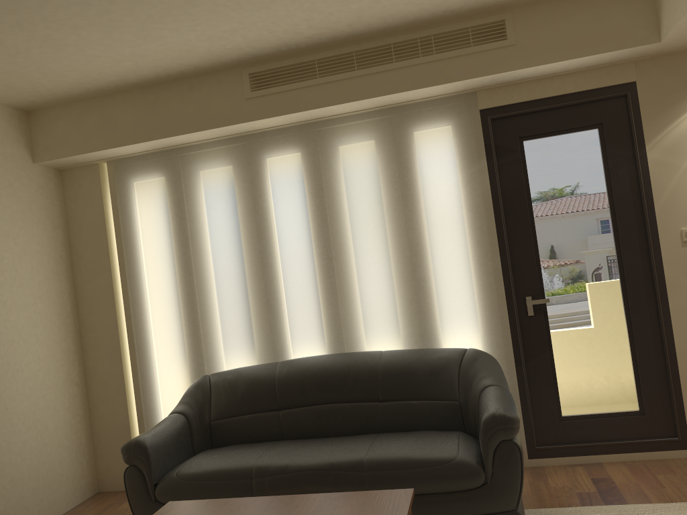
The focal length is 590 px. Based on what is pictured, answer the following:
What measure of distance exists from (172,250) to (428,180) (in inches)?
79.2

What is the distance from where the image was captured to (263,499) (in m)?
2.72

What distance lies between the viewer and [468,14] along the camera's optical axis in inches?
149

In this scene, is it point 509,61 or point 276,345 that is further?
point 276,345

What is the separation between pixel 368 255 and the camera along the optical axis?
426cm

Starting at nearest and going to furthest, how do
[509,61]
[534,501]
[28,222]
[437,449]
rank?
[437,449] → [534,501] → [509,61] → [28,222]

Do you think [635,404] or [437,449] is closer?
[437,449]

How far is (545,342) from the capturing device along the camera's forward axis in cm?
404

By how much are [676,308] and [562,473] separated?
1297mm

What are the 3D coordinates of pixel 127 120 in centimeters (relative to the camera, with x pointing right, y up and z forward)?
(-158, 100, 435)

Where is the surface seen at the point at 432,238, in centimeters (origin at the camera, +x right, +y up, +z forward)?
(62, 13, 416)

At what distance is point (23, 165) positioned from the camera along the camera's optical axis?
174 inches

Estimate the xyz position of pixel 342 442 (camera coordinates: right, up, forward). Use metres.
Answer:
(-0.01, -1.10, 3.54)

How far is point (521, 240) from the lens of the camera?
4074mm

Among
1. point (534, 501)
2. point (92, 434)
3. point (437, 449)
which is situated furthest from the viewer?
point (92, 434)

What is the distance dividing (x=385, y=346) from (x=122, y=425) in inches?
86.7

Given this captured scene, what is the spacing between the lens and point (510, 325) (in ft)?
13.3

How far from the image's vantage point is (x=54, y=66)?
12.3ft

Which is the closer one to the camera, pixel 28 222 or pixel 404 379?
pixel 404 379

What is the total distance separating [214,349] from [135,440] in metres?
1.08

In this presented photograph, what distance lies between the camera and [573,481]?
3.69 m

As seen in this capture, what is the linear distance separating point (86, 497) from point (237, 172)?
2.76 m

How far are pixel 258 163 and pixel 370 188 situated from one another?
86 cm
